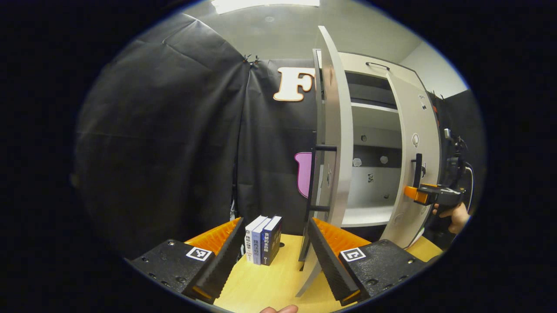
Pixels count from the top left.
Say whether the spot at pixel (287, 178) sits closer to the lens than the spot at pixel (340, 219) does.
Nope
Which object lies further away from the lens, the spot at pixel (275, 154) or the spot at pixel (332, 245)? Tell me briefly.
The spot at pixel (275, 154), I'd say.
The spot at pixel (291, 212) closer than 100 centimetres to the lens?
Yep
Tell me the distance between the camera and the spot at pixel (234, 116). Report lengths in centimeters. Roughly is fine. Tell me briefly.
Depth: 71 centimetres.
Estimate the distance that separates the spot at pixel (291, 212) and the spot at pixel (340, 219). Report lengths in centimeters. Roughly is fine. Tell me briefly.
Estimated: 70 centimetres.
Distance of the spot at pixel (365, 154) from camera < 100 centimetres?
Yep
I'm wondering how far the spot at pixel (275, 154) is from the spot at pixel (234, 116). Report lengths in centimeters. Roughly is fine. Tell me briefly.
34 centimetres
